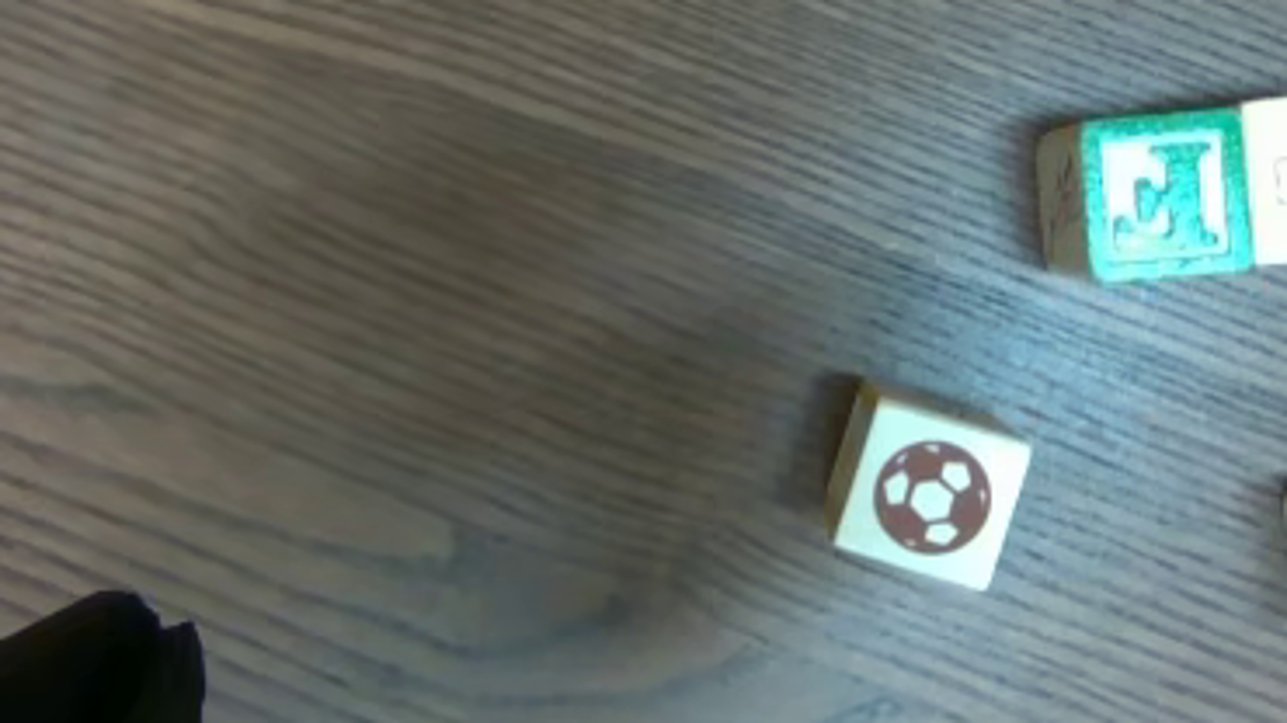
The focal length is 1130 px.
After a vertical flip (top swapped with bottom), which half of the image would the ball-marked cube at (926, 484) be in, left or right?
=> Right
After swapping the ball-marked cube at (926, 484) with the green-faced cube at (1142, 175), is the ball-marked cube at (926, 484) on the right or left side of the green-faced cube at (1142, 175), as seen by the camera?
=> Right
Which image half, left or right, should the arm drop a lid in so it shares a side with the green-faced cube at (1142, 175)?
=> Right
